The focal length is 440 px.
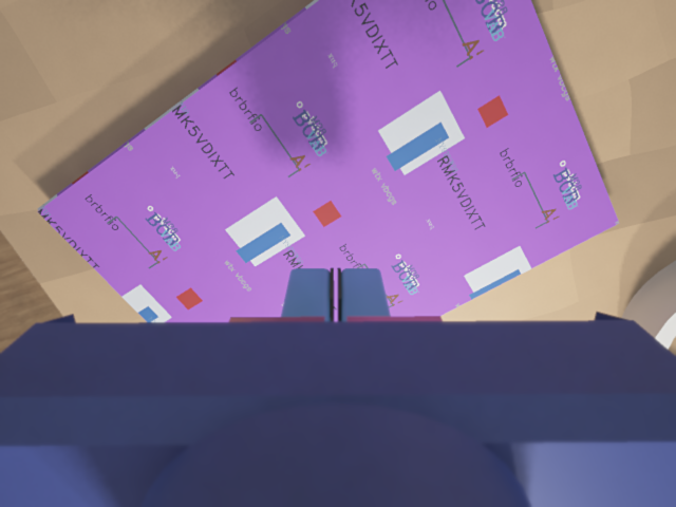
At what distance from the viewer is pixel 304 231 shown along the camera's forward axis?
195mm

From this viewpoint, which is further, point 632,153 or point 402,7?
point 632,153

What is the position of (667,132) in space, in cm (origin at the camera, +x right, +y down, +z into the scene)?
(14.3, -5.2, 18.9)

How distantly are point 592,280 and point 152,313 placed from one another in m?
0.22

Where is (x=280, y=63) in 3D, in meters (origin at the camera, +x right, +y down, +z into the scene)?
(-0.022, -0.072, 0.166)

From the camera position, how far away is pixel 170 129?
17.6 cm

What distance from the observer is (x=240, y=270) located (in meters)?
0.20

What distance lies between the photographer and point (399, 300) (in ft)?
0.69

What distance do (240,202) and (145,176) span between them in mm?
41

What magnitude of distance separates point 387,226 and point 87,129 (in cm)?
13.6

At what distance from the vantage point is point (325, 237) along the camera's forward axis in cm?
19.6

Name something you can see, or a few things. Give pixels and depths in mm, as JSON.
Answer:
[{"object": "book", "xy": [348, 167], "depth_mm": 183}]

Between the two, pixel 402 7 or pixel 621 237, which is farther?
pixel 621 237

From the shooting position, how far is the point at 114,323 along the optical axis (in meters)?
0.09

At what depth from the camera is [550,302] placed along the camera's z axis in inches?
8.86

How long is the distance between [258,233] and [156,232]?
4.5cm

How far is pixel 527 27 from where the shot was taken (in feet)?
0.53

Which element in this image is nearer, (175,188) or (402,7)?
(402,7)
